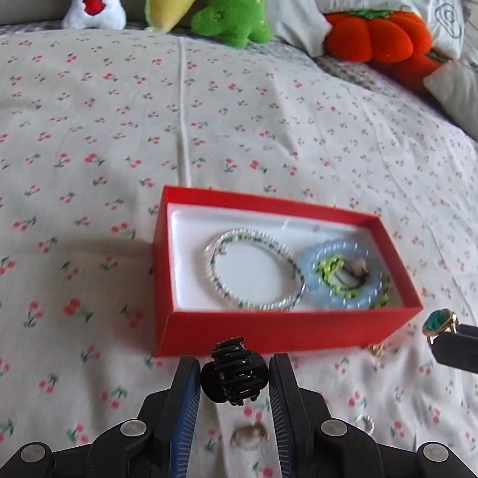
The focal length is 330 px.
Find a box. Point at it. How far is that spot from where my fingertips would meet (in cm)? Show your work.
Where the fingertips would meet: at (236, 359), depth ≈ 13.1 cm
Box: at (193, 318), depth ≈ 16.2 cm
Forward = object depth - fingertip depth = 16.2 - 13.1 = 3.1 cm
Right of the fingertips ≈ -2.2 cm
Down from the fingertips ≈ -1.2 cm
Straight-line distance = sqrt(forward^2 + right^2 + down^2) = sqrt(3.1^2 + (-2.2)^2 + (-1.2)^2) = 4.0 cm
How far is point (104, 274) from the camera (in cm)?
21.2
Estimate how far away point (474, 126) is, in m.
0.616
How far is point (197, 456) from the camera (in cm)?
16.6
